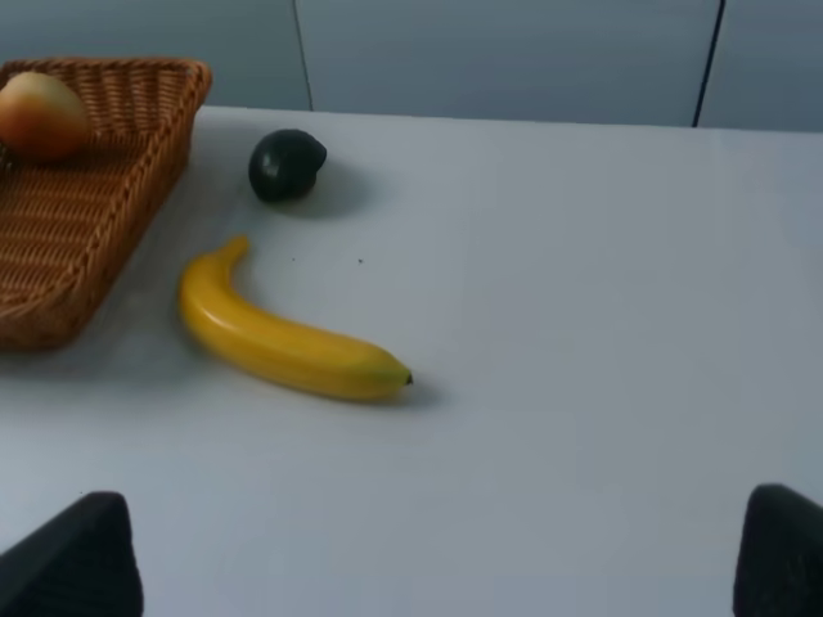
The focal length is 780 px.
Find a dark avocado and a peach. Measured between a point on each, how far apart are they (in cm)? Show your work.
Dark avocado: at (286, 165), depth ≈ 57.5 cm
Peach: at (43, 115), depth ≈ 59.4 cm
Gap in the image plane ≈ 18.9 cm
Depth gap = 59.4 - 57.5 = 1.9 cm
Straight-line distance = √(gap in the image plane² + depth gap²) = √(18.9² + 1.9²) = 19.0 cm
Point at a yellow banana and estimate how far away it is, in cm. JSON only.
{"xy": [280, 336], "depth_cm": 45.4}
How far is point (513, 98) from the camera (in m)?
0.778
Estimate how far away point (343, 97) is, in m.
0.815
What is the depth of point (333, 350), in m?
0.444
